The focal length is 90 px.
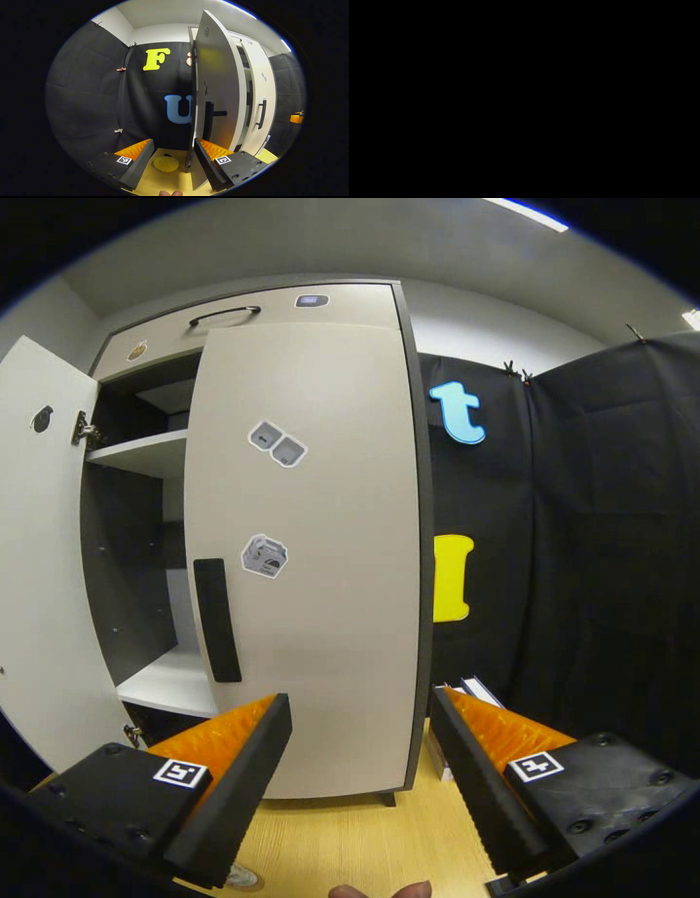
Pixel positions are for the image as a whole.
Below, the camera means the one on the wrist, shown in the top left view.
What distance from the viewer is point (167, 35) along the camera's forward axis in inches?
35.95

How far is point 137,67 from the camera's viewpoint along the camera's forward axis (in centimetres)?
86.9

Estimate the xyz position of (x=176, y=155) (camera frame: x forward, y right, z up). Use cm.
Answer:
(73.8, 2.4, -66.7)

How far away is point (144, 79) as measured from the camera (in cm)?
87.6

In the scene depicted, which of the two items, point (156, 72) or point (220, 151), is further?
point (156, 72)

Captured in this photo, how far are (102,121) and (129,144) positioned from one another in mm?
485

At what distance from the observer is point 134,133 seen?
0.847 metres

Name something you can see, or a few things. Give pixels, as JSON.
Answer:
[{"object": "wooden table", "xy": [163, 181]}]

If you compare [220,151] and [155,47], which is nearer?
[220,151]

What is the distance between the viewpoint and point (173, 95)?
874 millimetres

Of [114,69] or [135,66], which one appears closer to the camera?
[114,69]

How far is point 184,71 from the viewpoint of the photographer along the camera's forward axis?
867 millimetres

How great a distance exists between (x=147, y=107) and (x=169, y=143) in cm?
51.8

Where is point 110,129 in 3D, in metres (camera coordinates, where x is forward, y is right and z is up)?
(0.622, -0.606, -0.330)

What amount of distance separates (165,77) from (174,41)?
2.005ft

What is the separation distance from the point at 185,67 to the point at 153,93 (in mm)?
468

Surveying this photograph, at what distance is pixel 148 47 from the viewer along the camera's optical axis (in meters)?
0.893

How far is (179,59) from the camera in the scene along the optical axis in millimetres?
873
